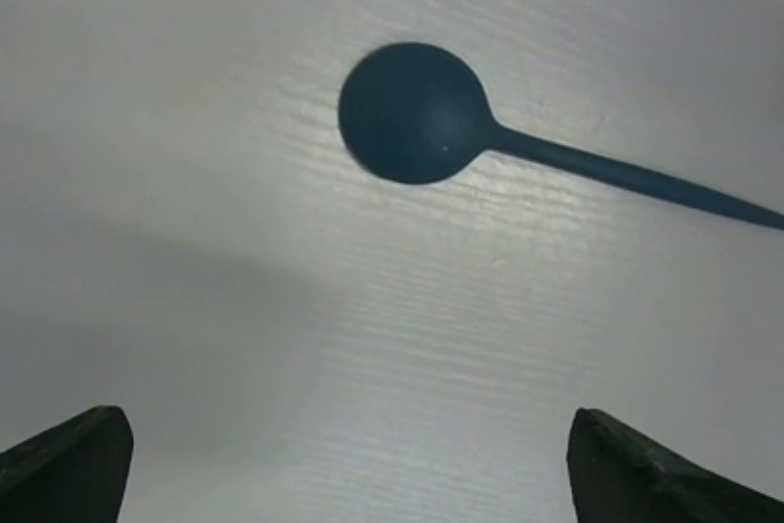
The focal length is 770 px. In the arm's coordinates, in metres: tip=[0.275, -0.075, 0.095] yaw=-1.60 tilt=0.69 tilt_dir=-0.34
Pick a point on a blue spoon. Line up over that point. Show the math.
Blue spoon: at (415, 113)
Going straight down, the gripper lands at: (280, 319)
Error right in the image ≈ 0.042 m
Error up in the image ≈ 0.063 m
Image right, in the arm's axes = (cos(yaw), sin(yaw)) = (cos(-1.60), sin(-1.60)) = (-0.029, -1.000)
Image up, in the arm's axes = (-sin(yaw), cos(yaw)) = (1.000, -0.029)
Move = error right × image right + error up × image up = 0.042 × (-0.029, -1.000) + 0.063 × (1.000, -0.029) = (0.062, -0.044) m
Target = tip + move = (0.275, -0.075) + (0.062, -0.044) = (0.337, -0.119) m
Length of the move = √(0.062² + (-0.044)²) = 0.076 m
Lined up already (within 0.02 m)? 0.076 ≥ 0.02, so no
